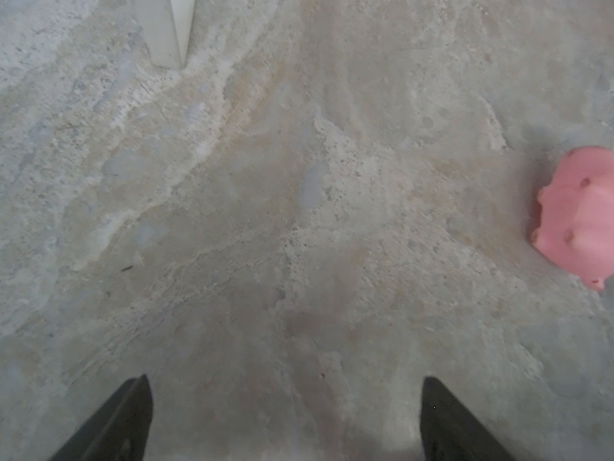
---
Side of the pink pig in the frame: right.
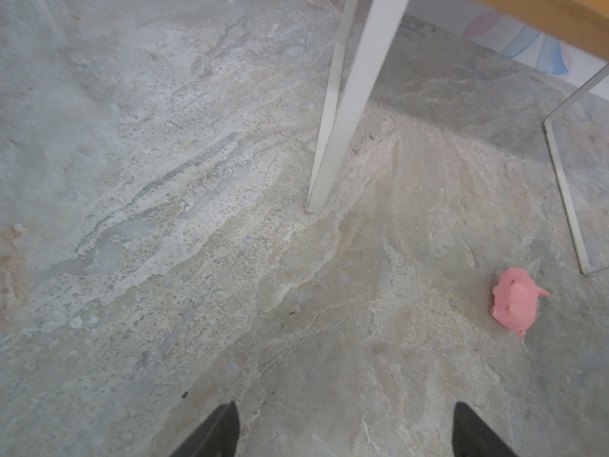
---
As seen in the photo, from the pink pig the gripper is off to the left.
